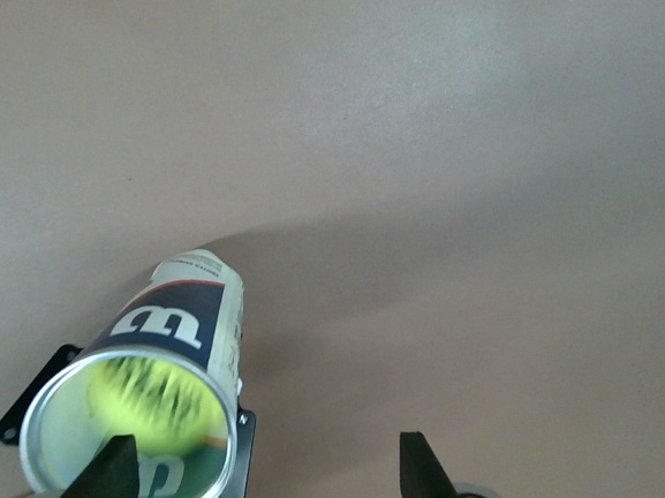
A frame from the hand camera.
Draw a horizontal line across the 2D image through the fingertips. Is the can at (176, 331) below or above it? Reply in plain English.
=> The can at (176, 331) appears above the fingertips in the 2D image.
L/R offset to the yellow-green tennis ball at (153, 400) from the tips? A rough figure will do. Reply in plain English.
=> To be in line with the yellow-green tennis ball at (153, 400), the fingertips should slide 5 centimeters to the left.
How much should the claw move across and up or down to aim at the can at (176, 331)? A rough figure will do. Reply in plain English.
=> Pointing the fingers straight at the can at (176, 331) calls for a shift of 4 centimeters to the left and 4 centimeters up.
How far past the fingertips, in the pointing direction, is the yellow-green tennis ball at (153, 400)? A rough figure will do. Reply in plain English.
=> Only counting the approach direction, the yellow-green tennis ball at (153, 400) is forward of the fingertip plane by 2 centimeters.
